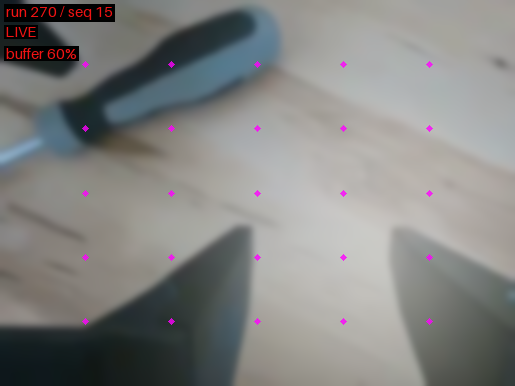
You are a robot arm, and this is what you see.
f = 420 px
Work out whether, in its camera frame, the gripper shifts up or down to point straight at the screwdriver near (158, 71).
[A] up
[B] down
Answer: A
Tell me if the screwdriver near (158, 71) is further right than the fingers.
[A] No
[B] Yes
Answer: A
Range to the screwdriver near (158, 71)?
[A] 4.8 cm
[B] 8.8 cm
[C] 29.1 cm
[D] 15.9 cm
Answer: D
